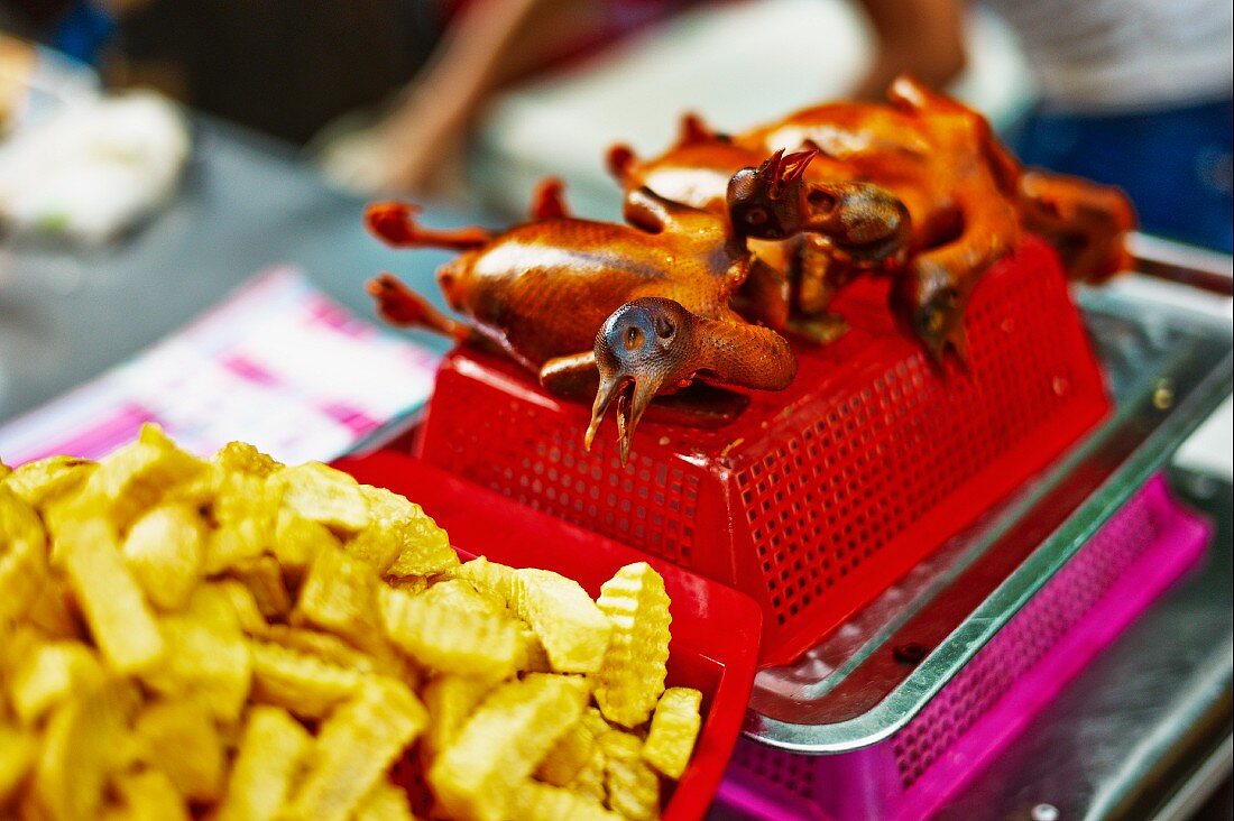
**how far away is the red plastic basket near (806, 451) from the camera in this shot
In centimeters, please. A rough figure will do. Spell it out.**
Sixty-seven centimetres

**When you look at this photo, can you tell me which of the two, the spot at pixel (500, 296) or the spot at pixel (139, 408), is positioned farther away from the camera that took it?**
The spot at pixel (139, 408)

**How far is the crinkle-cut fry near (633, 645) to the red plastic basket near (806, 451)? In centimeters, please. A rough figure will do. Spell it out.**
Twelve centimetres

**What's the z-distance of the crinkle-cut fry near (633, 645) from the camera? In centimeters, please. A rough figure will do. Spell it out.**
Fifty-nine centimetres

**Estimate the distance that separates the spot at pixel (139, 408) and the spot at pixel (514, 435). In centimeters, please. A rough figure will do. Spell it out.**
Thirty-one centimetres

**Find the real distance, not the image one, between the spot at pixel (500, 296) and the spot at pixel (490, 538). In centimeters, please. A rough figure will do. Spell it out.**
Nine centimetres

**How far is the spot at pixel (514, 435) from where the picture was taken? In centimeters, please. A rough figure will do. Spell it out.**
Seventy centimetres

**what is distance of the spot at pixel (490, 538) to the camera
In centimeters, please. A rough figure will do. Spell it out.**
Sixty-seven centimetres

